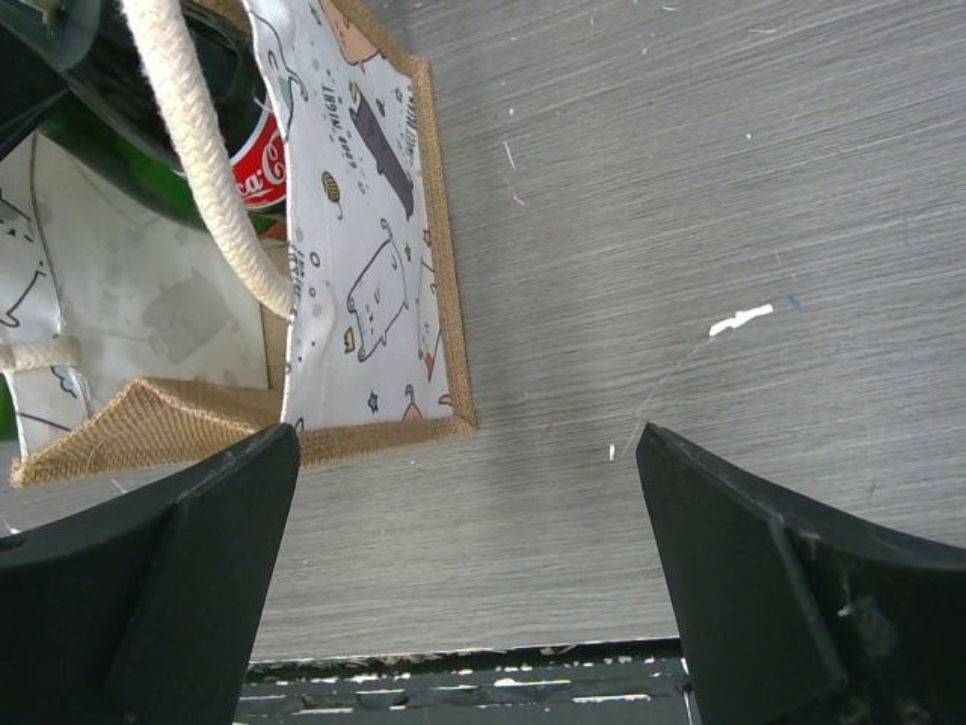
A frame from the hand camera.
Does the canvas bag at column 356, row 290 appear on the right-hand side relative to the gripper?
no
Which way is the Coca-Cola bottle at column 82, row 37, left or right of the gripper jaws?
left
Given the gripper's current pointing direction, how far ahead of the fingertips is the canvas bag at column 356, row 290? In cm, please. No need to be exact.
~8 cm
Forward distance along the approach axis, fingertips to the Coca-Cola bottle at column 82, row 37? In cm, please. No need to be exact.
~9 cm
